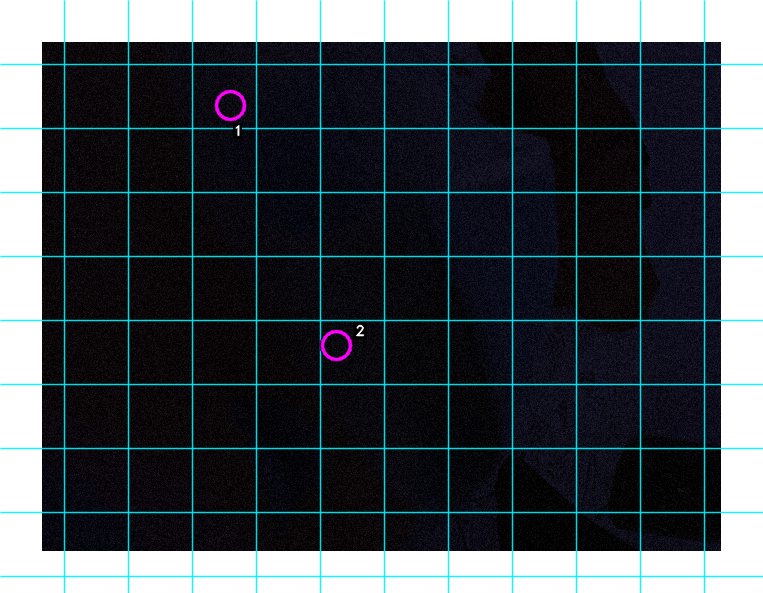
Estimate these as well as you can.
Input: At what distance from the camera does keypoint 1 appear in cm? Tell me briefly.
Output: Close to 8.7 cm.
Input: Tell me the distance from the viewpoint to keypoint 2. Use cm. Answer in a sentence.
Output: Keypoint 2 sits about 10.7 cm away.
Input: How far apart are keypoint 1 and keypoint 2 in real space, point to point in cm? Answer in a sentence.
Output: That's roughly 7.8 cm.
